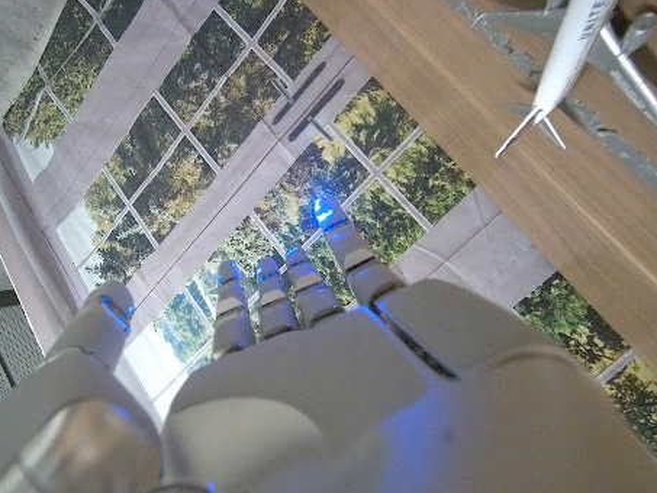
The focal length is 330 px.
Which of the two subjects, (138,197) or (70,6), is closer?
(138,197)

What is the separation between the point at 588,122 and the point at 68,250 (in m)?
0.865

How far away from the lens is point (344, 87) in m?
0.553

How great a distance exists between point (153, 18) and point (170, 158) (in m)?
0.281

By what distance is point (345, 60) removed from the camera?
554mm

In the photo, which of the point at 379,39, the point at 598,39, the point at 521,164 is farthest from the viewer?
the point at 379,39

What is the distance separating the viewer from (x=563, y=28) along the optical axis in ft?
0.632

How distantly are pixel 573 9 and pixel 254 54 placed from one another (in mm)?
524

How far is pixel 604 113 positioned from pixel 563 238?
0.205m

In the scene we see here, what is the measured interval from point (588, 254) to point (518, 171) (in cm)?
10.9

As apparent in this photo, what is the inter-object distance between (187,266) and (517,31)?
1.805ft

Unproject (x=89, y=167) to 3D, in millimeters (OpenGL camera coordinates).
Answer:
(-542, 166, -649)

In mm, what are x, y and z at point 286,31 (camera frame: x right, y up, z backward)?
(-79, 349, -575)

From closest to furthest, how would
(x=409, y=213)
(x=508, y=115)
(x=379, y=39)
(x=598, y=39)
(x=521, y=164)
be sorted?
(x=598, y=39), (x=508, y=115), (x=521, y=164), (x=379, y=39), (x=409, y=213)

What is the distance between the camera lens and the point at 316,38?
565mm

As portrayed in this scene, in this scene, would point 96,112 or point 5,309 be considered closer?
point 96,112

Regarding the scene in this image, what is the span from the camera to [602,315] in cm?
49.2

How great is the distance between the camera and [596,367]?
0.497 meters

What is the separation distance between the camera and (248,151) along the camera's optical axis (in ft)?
1.899

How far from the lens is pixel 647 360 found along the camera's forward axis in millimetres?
482

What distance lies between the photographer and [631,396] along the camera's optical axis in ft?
1.617

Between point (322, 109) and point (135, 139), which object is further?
point (135, 139)

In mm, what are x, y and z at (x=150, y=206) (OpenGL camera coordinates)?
(-369, 76, -614)
